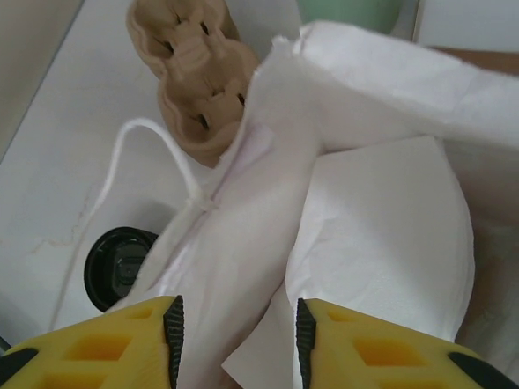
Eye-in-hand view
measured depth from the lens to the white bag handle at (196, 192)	12 cm
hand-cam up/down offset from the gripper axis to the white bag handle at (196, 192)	2 cm up
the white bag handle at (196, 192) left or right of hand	left
